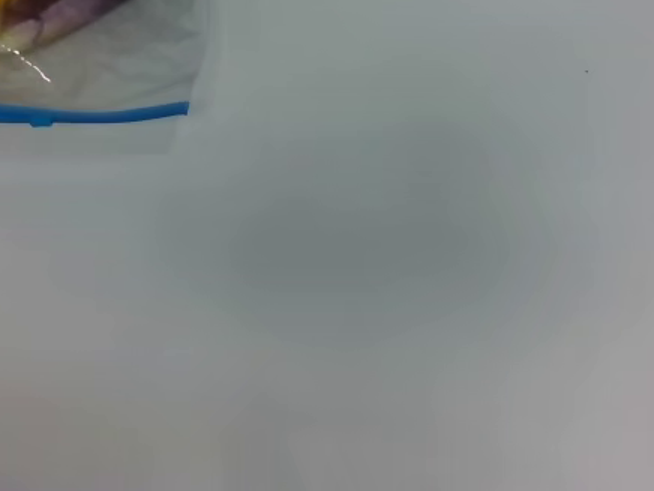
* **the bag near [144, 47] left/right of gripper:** Left.
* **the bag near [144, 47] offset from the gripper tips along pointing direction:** 42.4 centimeters.
